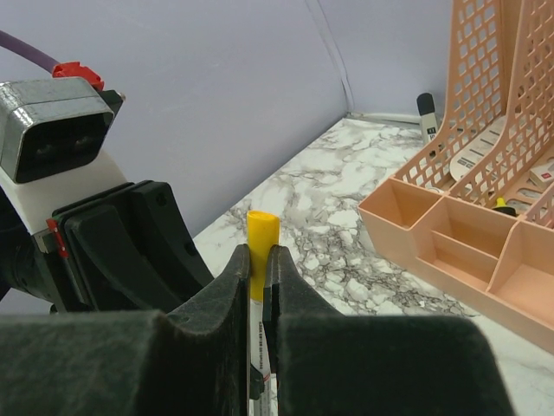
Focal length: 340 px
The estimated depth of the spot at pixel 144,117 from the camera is 63 cm.
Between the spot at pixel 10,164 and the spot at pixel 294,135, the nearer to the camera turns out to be the spot at pixel 10,164.
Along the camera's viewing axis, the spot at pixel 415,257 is 39 cm out.
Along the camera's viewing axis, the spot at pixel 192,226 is 75 cm out.
